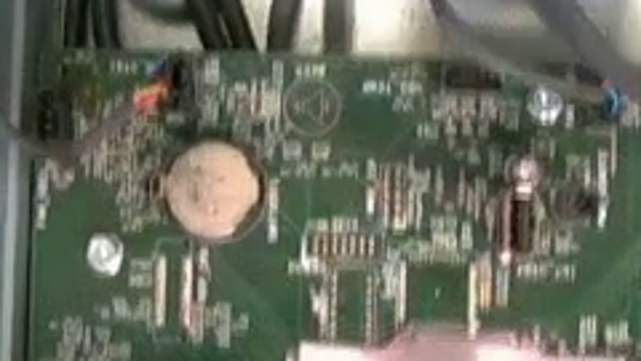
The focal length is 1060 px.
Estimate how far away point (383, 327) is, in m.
0.228
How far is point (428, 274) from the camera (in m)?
0.229
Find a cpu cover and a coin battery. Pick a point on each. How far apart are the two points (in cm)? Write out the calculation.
Cpu cover: at (458, 351), depth ≈ 22.6 cm
Coin battery: at (212, 185), depth ≈ 22.4 cm
Gap across the image ≈ 6.3 cm
Depth gap = 22.6 − 22.4 = 0.2 cm
Distance = √(gap across the image² + depth gap²) = √(6.3² + 0.2²) = 6.3 cm
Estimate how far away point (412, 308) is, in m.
0.229
